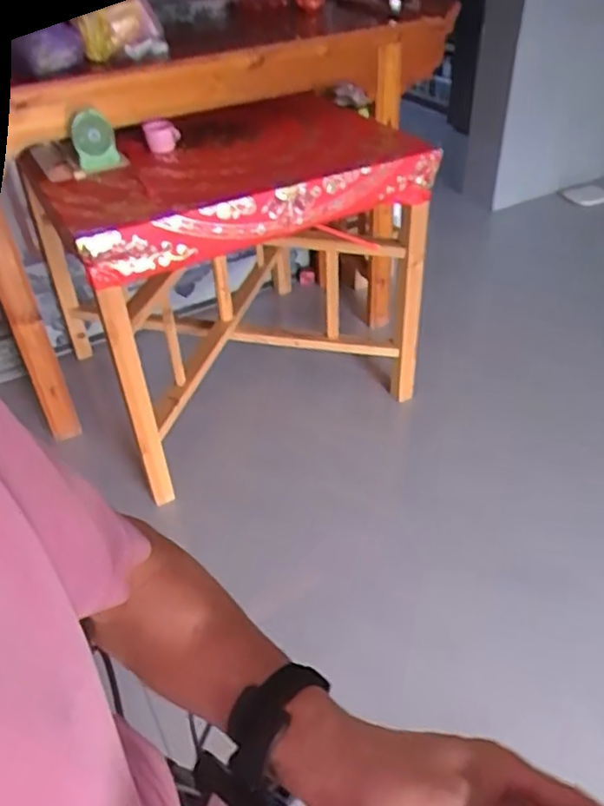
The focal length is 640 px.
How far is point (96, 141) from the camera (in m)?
1.613
